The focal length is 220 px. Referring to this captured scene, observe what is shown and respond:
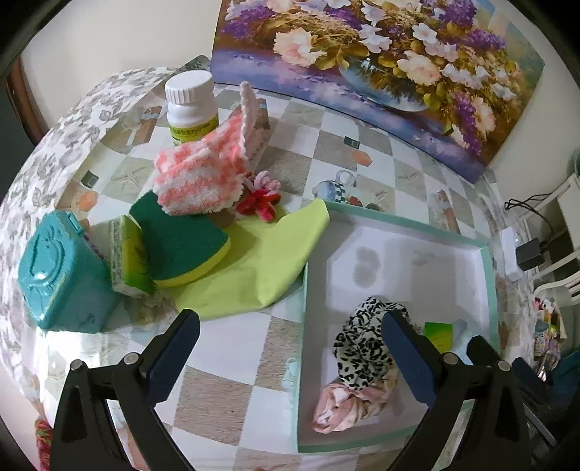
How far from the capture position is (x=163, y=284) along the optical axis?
0.542ft

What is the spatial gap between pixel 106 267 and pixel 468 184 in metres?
0.594

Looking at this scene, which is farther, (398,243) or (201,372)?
(398,243)

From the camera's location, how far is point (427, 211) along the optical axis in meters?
0.277

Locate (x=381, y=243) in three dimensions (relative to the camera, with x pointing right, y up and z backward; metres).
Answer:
(0.104, 0.007, -0.237)

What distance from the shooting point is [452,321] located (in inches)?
8.57

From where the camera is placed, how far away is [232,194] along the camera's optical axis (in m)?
0.183

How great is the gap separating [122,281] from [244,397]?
0.455ft

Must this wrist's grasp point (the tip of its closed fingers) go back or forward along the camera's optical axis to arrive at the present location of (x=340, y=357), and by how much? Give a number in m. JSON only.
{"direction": "forward", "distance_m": 0.024}

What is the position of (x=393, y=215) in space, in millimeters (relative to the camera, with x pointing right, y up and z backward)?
(114, 37, -222)

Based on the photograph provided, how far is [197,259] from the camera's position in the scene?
16.9cm

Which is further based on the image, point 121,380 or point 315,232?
point 315,232

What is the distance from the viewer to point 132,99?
275 mm

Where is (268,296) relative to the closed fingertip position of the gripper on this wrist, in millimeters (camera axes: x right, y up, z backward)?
(-17, -6, -57)

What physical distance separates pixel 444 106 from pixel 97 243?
52.1 centimetres

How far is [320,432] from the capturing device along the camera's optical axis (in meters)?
0.153

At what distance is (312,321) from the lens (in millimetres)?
193

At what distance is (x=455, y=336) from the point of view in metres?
0.206

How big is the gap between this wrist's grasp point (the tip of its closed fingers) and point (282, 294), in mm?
59

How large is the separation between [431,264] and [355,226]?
0.116 meters

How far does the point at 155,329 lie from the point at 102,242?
9.2 cm

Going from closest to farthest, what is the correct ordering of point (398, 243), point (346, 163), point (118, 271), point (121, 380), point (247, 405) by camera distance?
point (121, 380)
point (118, 271)
point (247, 405)
point (398, 243)
point (346, 163)

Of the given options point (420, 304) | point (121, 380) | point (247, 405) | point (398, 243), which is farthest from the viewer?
point (398, 243)

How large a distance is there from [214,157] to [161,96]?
0.254 metres

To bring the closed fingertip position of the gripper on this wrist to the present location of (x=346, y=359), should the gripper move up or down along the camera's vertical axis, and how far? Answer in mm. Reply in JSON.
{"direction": "down", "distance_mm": 50}

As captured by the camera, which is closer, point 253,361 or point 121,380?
point 121,380

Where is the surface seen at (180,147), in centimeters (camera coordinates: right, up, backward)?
(-9.5, 8.9, -16.4)
